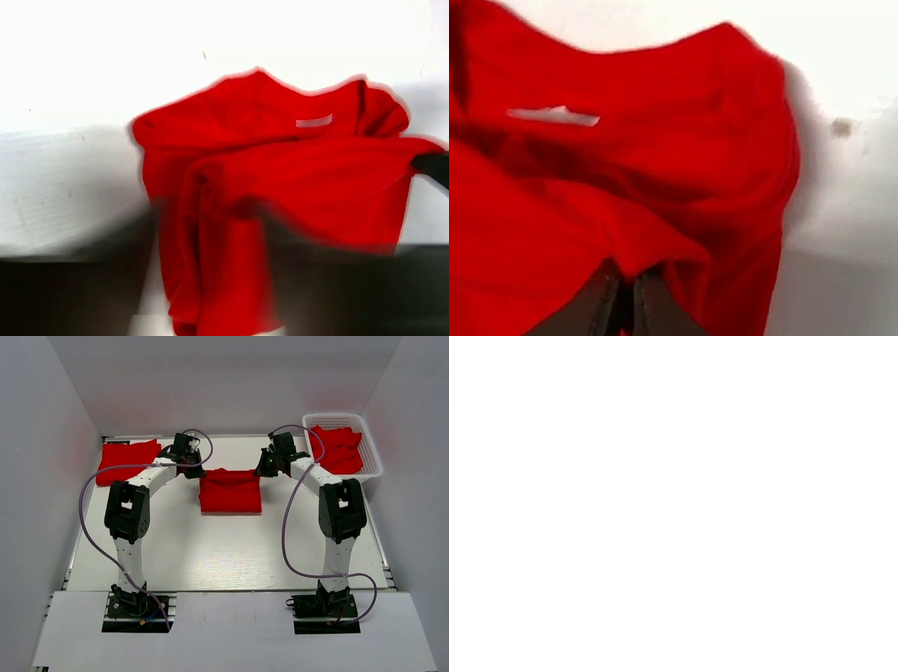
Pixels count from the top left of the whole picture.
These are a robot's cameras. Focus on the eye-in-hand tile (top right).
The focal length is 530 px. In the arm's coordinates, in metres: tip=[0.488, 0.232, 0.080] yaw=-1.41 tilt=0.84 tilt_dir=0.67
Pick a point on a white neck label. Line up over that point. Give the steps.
White neck label: at (554, 117)
Spot straight below the gripper: (680, 246)
Offset right in the picture ≈ -0.068 m
Offset up in the picture ≈ 0.042 m
Picture right, in the arm's axes = (cos(yaw), sin(yaw)) = (cos(-1.41), sin(-1.41)) = (0.160, -0.987)
Picture up, in the arm's axes = (-sin(yaw), cos(yaw)) = (0.987, 0.160)
Move = offset right × picture right + offset up × picture up = -0.068 × (0.160, -0.987) + 0.042 × (0.987, 0.160) = (0.031, 0.074) m
Goal = tip + move = (0.488, 0.232) + (0.031, 0.074) = (0.519, 0.306) m
Length of the move = √(0.031² + 0.074²) = 0.080 m
Already lined up (within 0.02 m)? 0.080 ≥ 0.02, so no
